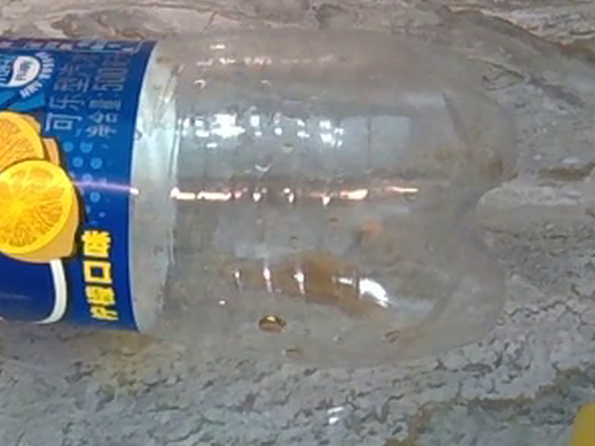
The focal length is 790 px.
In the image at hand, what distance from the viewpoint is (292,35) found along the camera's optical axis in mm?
222

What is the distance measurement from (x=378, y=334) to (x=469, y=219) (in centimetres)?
3.9

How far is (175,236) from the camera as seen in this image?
13.8cm

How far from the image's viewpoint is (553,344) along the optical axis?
17.7 centimetres

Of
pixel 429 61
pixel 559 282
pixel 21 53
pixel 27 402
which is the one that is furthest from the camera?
pixel 429 61

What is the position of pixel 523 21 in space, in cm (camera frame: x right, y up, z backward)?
(6.5, 5.9, -23.7)

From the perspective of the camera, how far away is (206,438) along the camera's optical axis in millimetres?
159

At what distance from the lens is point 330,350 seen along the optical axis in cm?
17.2

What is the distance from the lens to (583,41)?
233 millimetres

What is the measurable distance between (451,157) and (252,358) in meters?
0.07

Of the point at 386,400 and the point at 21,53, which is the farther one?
the point at 386,400

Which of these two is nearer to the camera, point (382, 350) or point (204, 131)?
point (204, 131)

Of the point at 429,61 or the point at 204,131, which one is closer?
the point at 204,131

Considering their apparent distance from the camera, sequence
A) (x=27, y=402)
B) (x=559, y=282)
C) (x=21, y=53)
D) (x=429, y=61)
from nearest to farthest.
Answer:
(x=21, y=53), (x=27, y=402), (x=559, y=282), (x=429, y=61)

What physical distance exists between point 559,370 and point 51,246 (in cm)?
10.7

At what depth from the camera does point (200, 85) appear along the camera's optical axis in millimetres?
142

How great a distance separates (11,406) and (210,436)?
4.1 centimetres

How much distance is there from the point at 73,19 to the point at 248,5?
0.05 metres

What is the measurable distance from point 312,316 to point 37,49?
8.2 centimetres

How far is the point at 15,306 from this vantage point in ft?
0.45

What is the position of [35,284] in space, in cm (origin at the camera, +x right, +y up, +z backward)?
(-4.5, -1.1, -13.2)

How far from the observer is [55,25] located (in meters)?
0.23

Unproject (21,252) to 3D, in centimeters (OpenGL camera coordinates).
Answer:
(-4.6, -0.5, -12.8)
